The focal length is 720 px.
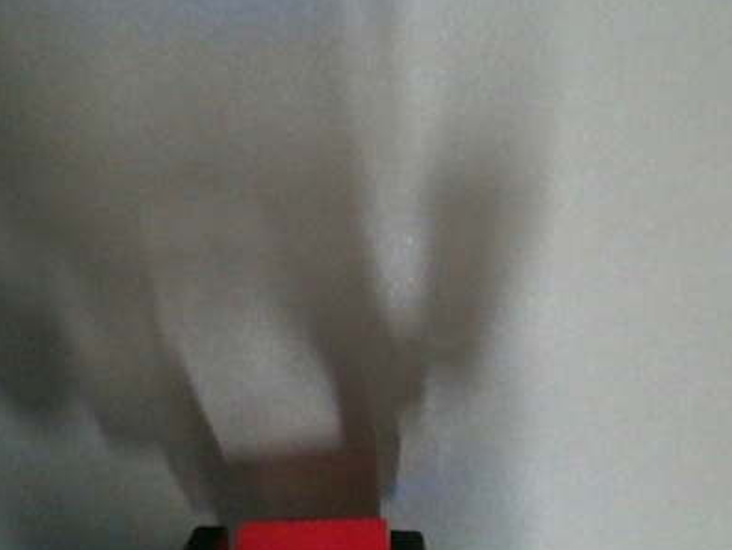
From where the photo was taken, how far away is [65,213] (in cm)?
14.1

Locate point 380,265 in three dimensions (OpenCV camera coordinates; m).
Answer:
(0.003, -0.002, 0.149)

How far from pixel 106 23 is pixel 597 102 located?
91 mm

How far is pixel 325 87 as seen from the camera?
0.135 meters

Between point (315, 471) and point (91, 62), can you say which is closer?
point (91, 62)

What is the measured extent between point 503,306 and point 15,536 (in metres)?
0.132

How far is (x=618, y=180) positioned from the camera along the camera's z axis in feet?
0.479

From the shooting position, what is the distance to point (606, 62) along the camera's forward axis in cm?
13.6

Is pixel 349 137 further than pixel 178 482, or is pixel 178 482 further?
pixel 178 482

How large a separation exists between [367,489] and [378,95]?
0.313 feet

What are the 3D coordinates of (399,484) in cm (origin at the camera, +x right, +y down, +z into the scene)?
(0.8, 5.2, 17.5)

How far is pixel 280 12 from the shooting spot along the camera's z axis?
0.427 ft

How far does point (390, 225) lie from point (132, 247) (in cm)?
5.2

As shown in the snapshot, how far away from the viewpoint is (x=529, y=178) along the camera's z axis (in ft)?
0.475

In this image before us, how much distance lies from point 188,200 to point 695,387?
0.123 meters

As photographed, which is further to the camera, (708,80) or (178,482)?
(178,482)

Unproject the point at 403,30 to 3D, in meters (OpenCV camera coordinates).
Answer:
(0.007, -0.044, 0.132)

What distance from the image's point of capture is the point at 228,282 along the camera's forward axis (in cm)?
14.9

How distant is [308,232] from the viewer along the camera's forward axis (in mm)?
146

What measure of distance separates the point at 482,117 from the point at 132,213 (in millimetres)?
70

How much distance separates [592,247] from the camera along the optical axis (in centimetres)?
15.2
